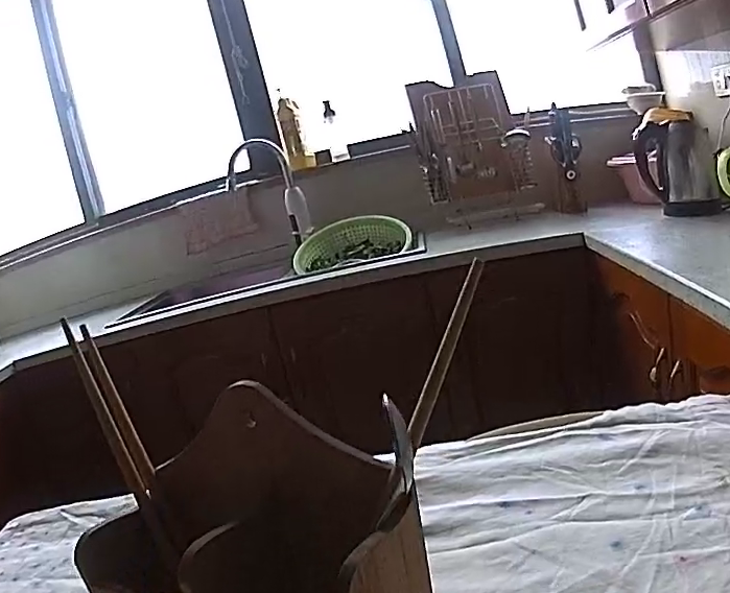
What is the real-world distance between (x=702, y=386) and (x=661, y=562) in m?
0.538

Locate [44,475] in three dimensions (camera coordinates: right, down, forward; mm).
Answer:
(-846, 441, 1497)

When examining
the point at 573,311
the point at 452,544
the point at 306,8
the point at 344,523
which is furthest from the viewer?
the point at 306,8

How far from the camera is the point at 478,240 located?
4.733 feet

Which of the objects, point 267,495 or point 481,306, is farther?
point 481,306

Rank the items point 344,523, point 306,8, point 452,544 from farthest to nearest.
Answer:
point 306,8 → point 452,544 → point 344,523

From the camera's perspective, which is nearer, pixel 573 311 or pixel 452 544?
pixel 452 544

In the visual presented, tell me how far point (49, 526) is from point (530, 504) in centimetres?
47.9

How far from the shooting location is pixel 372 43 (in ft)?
6.593

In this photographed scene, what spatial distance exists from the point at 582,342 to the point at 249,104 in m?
1.320

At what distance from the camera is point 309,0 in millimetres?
2000

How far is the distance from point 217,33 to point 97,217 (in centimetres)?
77.0

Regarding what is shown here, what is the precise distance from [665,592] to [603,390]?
106.7 centimetres

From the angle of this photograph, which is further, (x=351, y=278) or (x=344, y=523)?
(x=351, y=278)

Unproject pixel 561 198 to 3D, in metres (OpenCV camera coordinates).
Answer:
(0.525, -0.280, 1.679)

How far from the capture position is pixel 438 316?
139.1 centimetres

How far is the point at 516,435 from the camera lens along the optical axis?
0.561m

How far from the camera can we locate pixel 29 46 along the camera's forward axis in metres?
2.056

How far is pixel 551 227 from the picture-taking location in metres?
1.448

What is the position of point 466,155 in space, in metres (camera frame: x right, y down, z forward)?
(0.270, -0.386, 1.690)

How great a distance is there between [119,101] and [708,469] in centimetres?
217.2

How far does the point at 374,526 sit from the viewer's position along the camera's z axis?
0.232m

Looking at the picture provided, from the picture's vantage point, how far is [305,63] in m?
2.037
